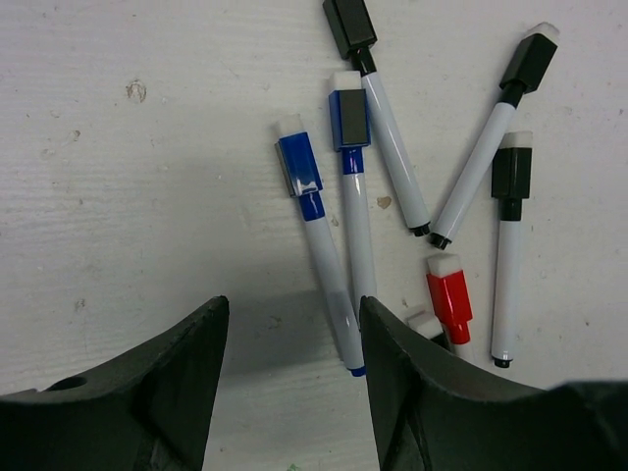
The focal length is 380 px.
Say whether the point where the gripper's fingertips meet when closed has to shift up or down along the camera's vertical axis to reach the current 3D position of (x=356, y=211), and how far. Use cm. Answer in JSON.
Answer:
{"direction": "up", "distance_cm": 3.6}

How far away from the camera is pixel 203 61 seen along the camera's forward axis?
0.145m

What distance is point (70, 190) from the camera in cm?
13.9

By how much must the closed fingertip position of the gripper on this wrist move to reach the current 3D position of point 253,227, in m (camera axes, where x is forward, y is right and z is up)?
(0.007, -0.019, 0.029)

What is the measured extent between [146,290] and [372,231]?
0.095 m

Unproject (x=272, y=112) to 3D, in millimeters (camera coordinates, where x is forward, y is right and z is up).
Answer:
(153, -19, 51)

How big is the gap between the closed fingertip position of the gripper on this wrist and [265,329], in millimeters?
23

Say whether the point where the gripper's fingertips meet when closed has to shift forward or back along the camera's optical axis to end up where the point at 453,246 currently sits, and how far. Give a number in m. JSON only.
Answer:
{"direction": "forward", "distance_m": 0.030}

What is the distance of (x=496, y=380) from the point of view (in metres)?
0.073

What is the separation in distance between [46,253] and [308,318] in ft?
0.337

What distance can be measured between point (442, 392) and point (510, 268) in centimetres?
13.6

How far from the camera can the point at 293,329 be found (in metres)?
0.163

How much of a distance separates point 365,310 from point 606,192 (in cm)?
15.5

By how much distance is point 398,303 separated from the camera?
0.174m

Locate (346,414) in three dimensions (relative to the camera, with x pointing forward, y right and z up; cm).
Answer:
(17.3, 1.2, -8.0)

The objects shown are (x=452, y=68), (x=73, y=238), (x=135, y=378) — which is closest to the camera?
(x=135, y=378)

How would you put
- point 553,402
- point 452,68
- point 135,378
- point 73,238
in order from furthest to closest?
point 452,68 > point 73,238 > point 135,378 > point 553,402

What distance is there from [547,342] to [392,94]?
148 mm

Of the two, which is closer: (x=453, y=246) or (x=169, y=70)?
(x=169, y=70)

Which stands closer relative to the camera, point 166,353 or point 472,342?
point 166,353

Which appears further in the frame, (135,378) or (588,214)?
(588,214)

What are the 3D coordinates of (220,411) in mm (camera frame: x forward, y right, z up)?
(159, -42, -72)

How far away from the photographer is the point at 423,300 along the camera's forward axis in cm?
17.7

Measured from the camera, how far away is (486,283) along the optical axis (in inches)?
7.23

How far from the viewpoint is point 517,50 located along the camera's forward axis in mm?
174

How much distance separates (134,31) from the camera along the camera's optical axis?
13.9cm

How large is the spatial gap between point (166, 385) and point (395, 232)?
117 mm
